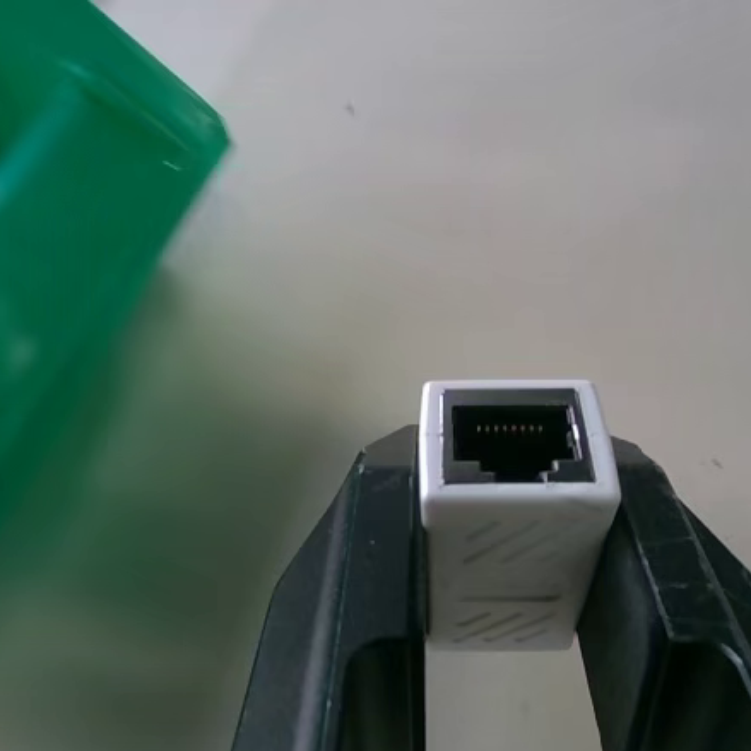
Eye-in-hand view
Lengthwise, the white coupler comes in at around 3.3cm.
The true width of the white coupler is 2.0cm.
